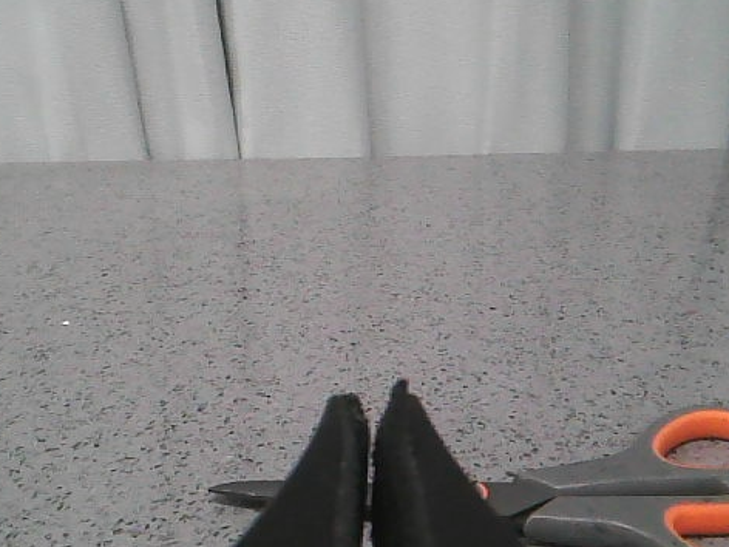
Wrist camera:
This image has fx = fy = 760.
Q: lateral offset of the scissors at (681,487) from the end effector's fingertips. That's 9.6 centimetres right.
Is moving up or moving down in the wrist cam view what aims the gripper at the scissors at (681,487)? Move the hand down.
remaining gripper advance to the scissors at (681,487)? Estimated 9.4 centimetres.
